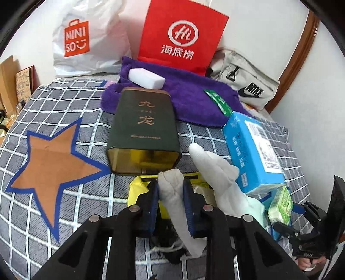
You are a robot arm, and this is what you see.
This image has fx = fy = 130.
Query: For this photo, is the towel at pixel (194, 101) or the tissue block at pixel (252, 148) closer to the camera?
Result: tissue block
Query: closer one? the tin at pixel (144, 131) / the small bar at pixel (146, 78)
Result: tin
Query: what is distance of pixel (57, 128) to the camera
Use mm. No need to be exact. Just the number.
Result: 169
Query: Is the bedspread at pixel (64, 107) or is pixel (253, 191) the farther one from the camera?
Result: bedspread at pixel (64, 107)
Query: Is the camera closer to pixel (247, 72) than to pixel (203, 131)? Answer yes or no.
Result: no
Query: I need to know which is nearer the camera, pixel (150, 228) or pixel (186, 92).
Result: pixel (150, 228)
